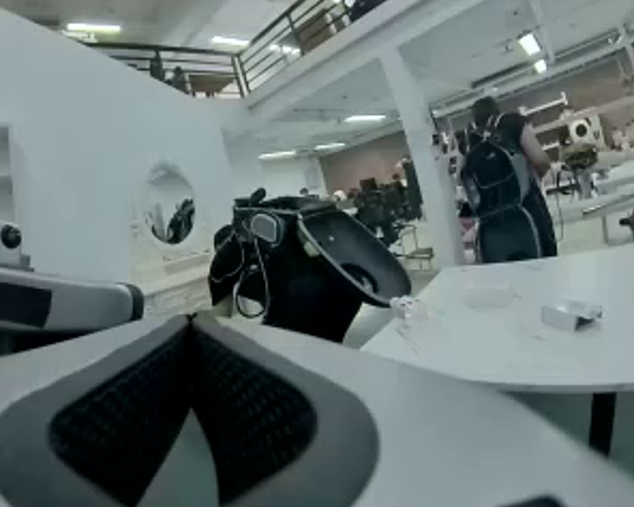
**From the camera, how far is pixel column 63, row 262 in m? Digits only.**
1.60

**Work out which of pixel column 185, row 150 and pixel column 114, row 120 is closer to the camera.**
pixel column 114, row 120

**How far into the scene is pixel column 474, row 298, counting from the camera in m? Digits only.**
0.98

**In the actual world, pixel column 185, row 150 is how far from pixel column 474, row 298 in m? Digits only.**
2.16

